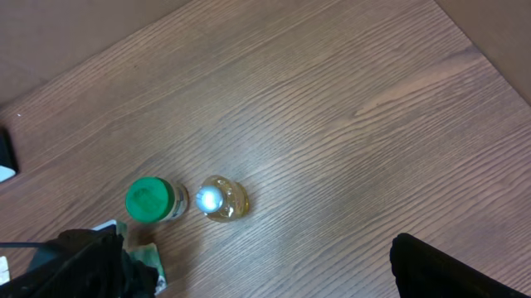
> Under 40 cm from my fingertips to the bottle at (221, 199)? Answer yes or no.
Yes.
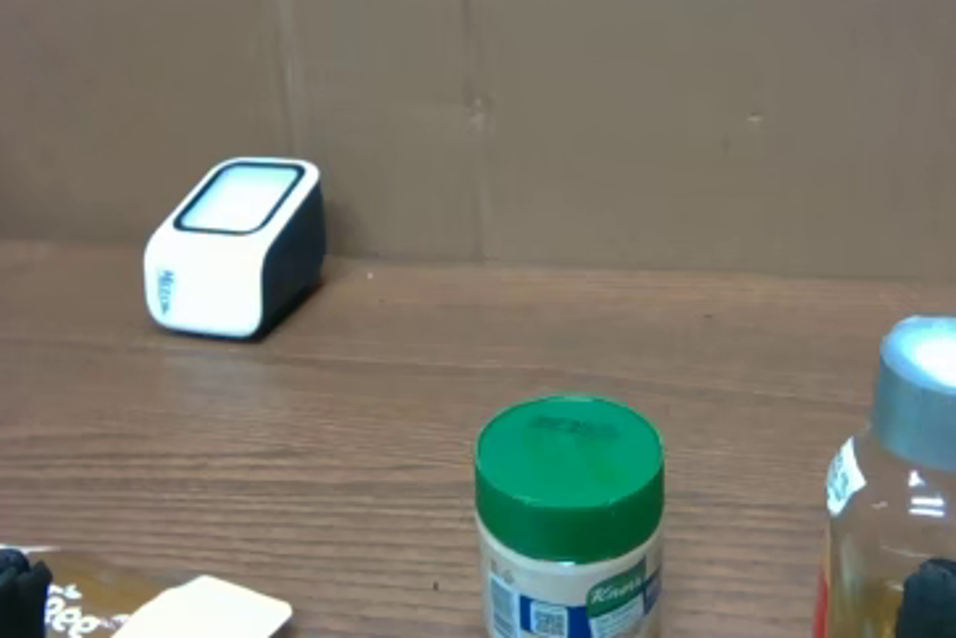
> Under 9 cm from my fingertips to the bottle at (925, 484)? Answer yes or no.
No.
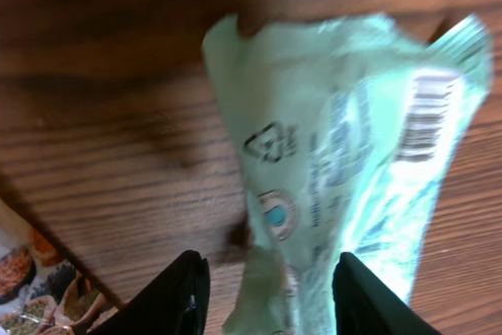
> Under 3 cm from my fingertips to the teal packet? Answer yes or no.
No.
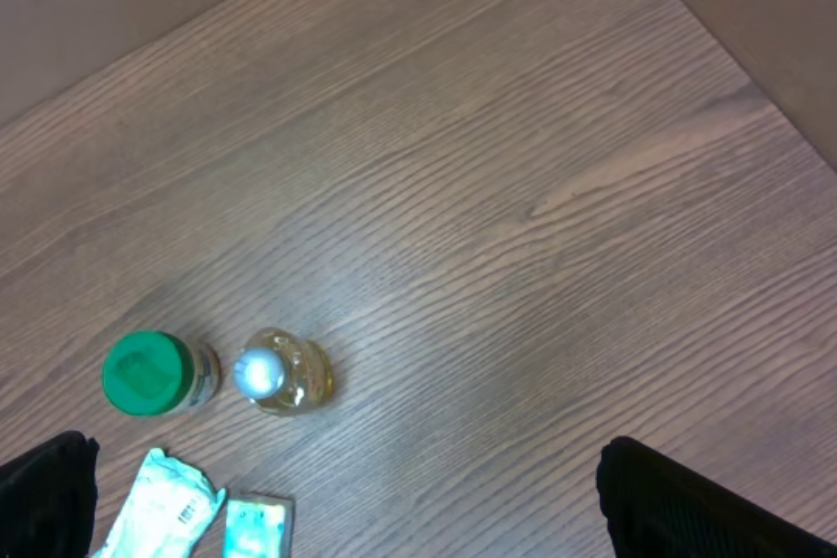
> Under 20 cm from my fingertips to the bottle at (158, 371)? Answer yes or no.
No.
